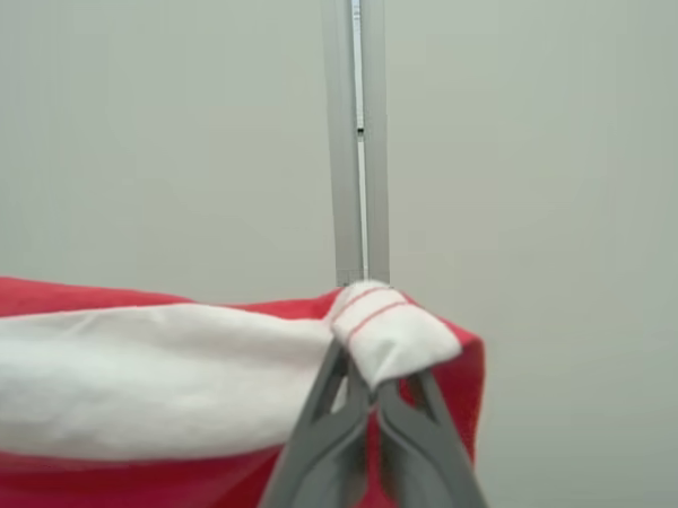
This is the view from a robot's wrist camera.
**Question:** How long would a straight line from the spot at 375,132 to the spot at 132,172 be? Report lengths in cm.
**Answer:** about 39.2 cm

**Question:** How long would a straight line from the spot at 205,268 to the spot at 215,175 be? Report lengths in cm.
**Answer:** about 14.2 cm

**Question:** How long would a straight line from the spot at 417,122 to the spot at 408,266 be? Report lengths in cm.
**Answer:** about 19.0 cm

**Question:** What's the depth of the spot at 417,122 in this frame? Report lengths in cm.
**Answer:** about 73.3 cm

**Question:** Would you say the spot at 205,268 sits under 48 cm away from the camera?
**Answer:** no

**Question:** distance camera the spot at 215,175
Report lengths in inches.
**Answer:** about 33.0 in

